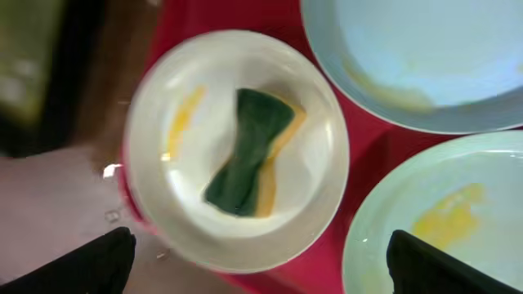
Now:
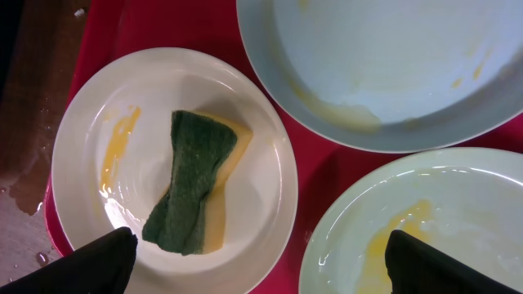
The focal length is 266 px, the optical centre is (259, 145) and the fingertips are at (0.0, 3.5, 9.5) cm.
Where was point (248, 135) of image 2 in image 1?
[304, 113]
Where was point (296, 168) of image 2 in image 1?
[348, 145]
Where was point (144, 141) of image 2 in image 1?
[206, 116]
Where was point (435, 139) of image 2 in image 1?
[492, 122]
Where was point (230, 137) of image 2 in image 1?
[288, 114]
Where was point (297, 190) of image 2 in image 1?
[348, 165]
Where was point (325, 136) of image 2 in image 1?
[378, 116]
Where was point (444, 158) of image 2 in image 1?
[502, 142]
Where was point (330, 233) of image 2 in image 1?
[375, 211]
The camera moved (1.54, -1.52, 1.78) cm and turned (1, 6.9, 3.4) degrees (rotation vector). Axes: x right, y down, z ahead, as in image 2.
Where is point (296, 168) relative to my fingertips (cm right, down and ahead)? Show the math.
In image 1: (348, 145)
Lens distortion: small
Without the rotation = (348, 145) rotated by (-1, -6.9, -3.4) degrees = (314, 145)
Parallax in y = 145 - 168 = -23 px
Pixels from centre = 145 - 145 = 0 px
Depth = (focal length · move down - pixels from centre · move ahead) / parallax = (266 · (-1.52) - 0 · 1.78) / (-23) = (-404.32 - 0) / (-23) = -404.32 / (-23) = 17.6 cm
Right of the camera = (x - centre x) · depth / focal length = (296 - 259) · 17.6 / 266 = 2.4 cm
Down from the camera = (y - centre y) · depth / focal length = (168 - 145) · 17.6 / 266 = 1.5 cm
Offset = (right, down, depth) - fingertips = (2.4, 1.5, 17.6) - (0.0, 3.5, 9.5) = (2.4, -2.0, 8.1) cm
If I closed now, would that point be between the fingertips? no
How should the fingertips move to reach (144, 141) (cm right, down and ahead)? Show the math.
In image 1: (206, 116)
Lens distortion: small
Without the rotation = (206, 116) rotated by (-1, -6.9, -3.4) degrees = (170, 124)
Parallax in x = 170 - 144 = 26 px
Pixels from centre = 170 - 259 = -89 px
Depth = (focal length · move right - pixels from centre · move ahead) / parallax = (266 · 1.54 - (-89) · 1.78) / 26 = (409.64 - (-158.42)) / 26 = 568.06 / 26 = 21.8 cm
Right of the camera = (x - centre x) · depth / focal length = (144 - 259) · 21.8 / 266 = -9.4 cm
Down from the camera = (y - centre y) · depth / focal length = (141 - 145) · 21.8 / 266 = -0.3 cm
Offset = (right, down, depth) - fingertips = (-9.4, -0.3, 21.8) - (0.0, 3.5, 9.5) = (-9.4, -3.8, 12.3) cm
If I closed now, would that point be between the fingertips? no
